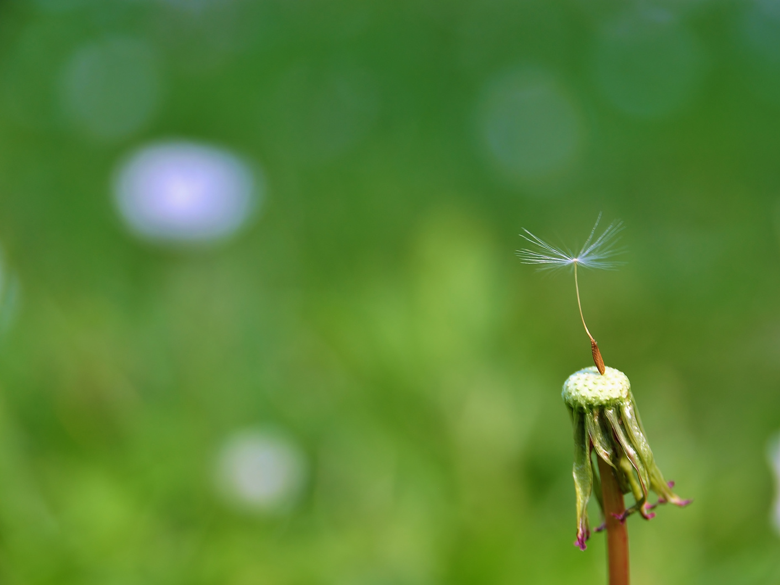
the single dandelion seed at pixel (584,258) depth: 11.8 centimeters
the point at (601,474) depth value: 9.9 centimeters
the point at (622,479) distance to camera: 9.9 centimeters
